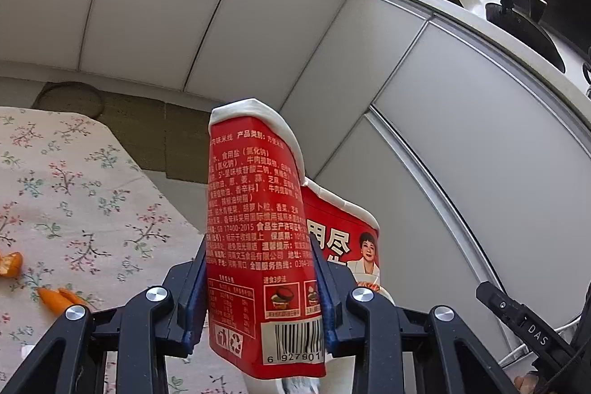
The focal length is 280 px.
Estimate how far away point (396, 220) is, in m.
0.584
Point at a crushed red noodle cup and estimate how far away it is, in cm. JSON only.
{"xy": [265, 318], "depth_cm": 7.3}
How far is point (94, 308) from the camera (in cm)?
21.9
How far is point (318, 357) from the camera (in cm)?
6.9
